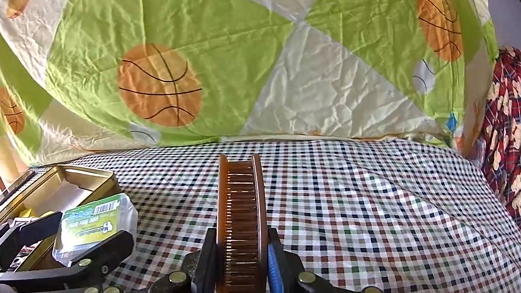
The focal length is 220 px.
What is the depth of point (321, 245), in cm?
18.8
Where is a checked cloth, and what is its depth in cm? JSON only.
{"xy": [404, 218], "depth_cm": 19.6}
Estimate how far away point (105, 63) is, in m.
0.30
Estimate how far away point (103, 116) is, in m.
0.38
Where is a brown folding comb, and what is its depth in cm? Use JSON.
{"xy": [242, 224], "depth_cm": 10.8}
